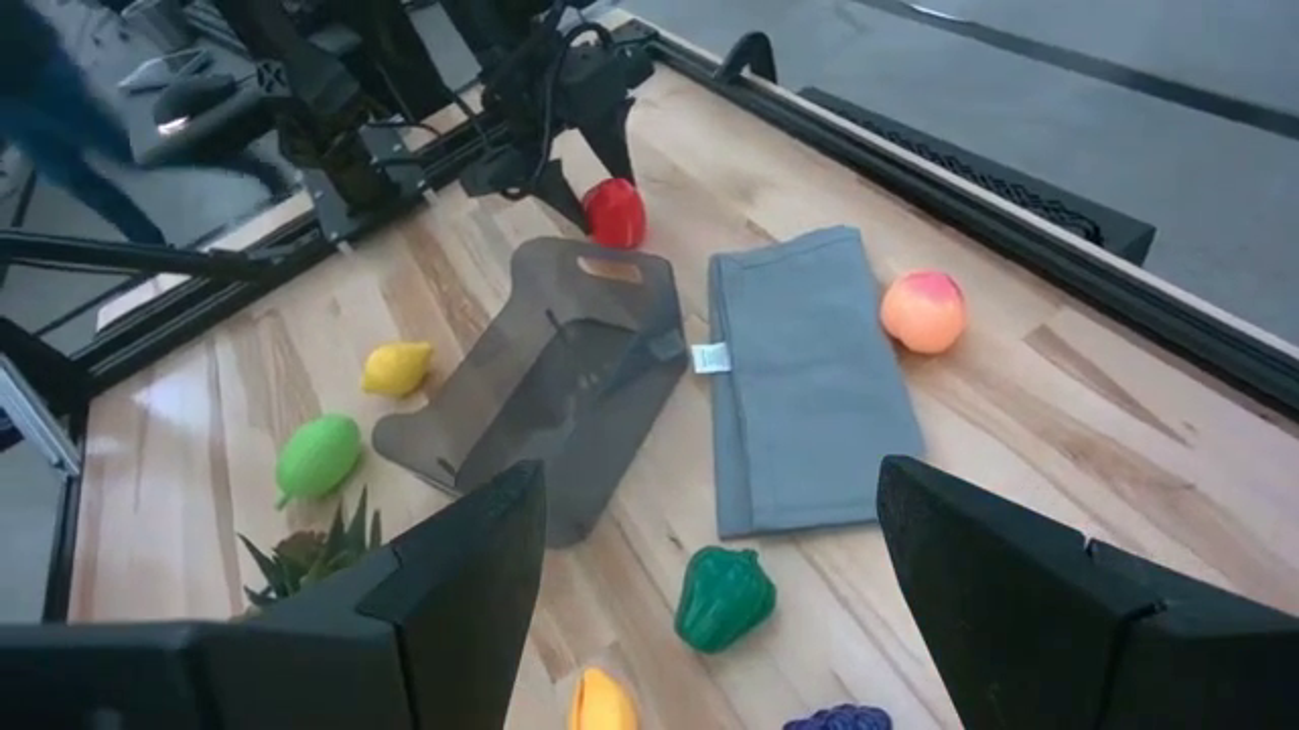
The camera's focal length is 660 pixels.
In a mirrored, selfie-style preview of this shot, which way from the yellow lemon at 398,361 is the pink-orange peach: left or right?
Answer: Left
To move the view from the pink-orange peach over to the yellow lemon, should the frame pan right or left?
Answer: Left
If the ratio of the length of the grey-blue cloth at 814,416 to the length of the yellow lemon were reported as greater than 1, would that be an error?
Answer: No
